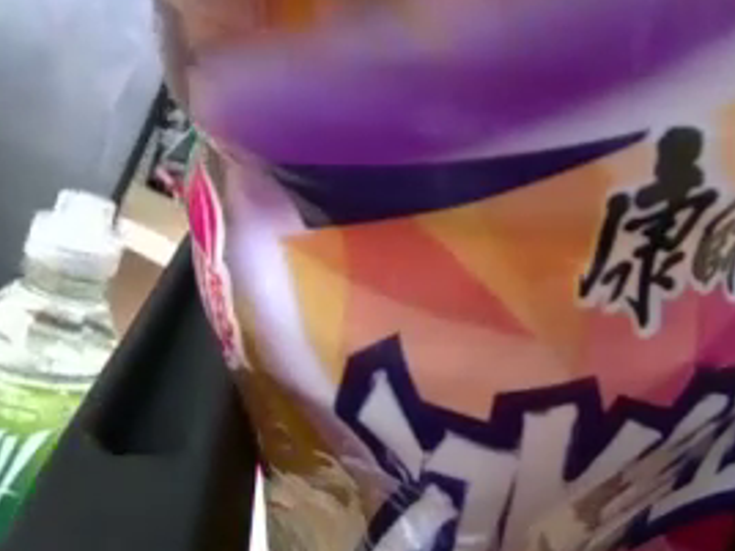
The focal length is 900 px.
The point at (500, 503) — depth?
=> 75 millimeters
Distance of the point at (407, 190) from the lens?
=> 60 millimeters
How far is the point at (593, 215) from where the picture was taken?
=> 60 millimeters
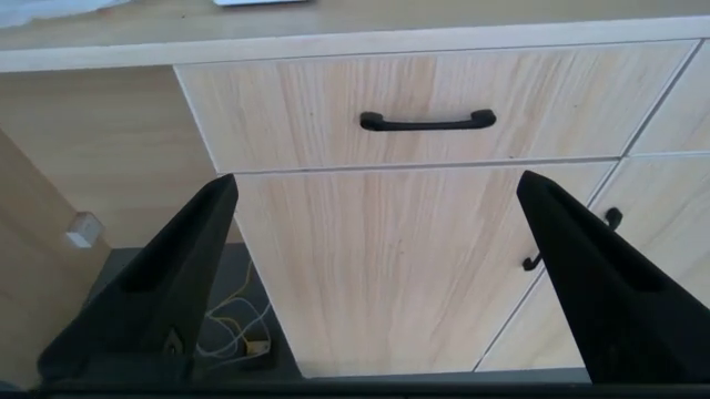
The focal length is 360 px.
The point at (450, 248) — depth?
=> 582 millimeters
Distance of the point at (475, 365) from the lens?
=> 989 millimeters
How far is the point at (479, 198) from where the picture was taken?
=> 497 millimeters
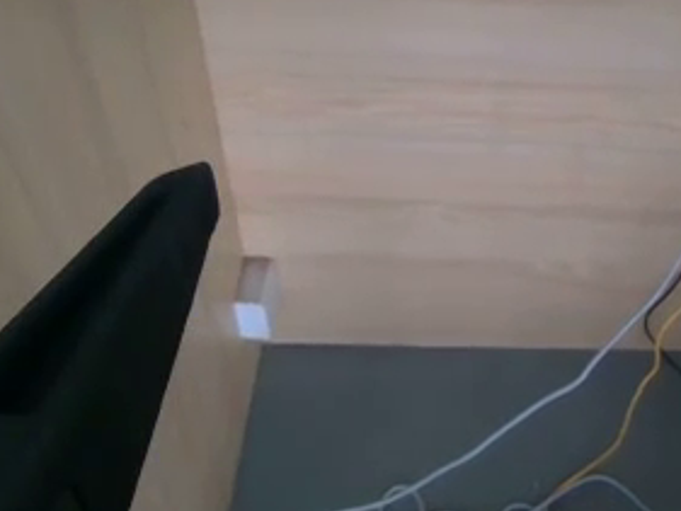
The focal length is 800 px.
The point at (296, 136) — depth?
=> 929 millimeters
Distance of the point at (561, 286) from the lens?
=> 1116 millimeters
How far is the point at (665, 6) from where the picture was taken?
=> 766 millimeters
